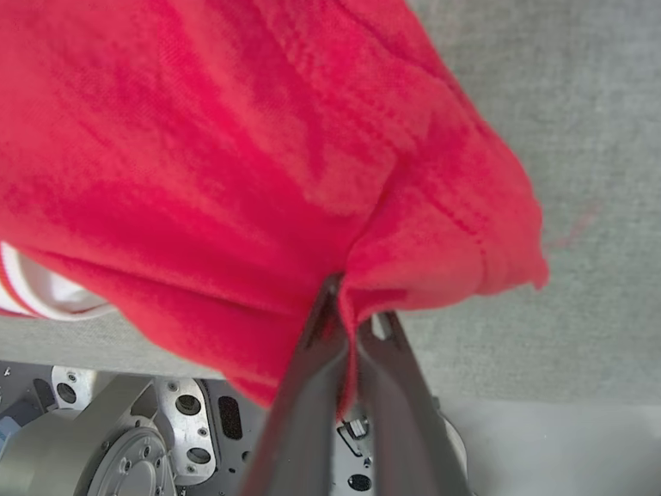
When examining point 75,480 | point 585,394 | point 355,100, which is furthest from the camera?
point 75,480

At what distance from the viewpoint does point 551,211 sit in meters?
0.107

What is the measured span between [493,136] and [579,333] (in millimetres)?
70

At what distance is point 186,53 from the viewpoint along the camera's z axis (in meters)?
0.091

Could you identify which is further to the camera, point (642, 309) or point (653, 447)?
point (653, 447)

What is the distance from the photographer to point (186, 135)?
0.321ft

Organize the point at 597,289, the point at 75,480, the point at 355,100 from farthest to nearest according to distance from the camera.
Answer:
1. the point at 75,480
2. the point at 597,289
3. the point at 355,100

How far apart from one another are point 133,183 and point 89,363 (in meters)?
0.106

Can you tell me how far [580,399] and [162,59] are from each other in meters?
0.159

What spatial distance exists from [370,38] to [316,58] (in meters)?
0.012

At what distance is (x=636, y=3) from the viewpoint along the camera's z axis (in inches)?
3.31

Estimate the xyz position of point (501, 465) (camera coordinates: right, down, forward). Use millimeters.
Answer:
(228, 291, 538)

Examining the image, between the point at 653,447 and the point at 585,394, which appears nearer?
the point at 585,394

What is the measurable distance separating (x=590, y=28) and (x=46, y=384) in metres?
0.571

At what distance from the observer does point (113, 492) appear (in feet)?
1.192

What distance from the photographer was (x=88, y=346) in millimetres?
166

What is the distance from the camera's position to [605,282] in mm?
114

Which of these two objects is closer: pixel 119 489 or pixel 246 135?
pixel 246 135

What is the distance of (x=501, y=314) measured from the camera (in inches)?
4.88

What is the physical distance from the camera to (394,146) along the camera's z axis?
0.306ft

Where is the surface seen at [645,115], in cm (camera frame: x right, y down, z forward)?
(7.2, -3.1, 9.3)

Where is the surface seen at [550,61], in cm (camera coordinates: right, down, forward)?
(4.9, -4.1, 9.1)

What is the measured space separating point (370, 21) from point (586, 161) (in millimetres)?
61
